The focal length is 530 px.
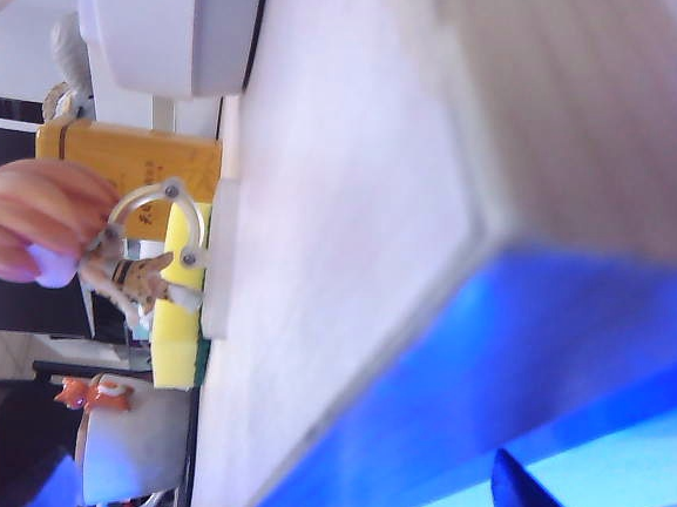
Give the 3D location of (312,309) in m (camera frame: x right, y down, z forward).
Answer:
(-0.003, 0.007, 0.065)

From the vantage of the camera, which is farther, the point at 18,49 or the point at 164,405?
the point at 18,49

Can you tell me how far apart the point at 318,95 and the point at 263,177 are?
5.8 cm

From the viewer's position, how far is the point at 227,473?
0.469ft

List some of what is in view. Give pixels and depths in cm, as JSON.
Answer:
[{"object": "cleaning sponge", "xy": [178, 320], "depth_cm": 30.0}]

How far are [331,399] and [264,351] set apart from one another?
4.8 cm

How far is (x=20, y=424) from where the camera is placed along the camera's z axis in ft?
4.93

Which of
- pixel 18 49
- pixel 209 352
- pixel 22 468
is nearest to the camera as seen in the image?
pixel 209 352

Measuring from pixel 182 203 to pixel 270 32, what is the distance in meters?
0.09

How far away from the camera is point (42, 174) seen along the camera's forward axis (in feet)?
0.62

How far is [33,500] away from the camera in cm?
7.9

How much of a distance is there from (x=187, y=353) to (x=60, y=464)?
0.22 meters

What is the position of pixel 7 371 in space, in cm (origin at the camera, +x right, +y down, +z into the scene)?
(-367.2, 130.9, 591.5)

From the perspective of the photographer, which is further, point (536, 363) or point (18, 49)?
point (18, 49)

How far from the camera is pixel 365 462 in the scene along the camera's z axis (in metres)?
0.07

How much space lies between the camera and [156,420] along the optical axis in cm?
42.5

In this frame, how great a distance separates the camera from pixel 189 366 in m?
0.32

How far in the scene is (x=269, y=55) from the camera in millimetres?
140
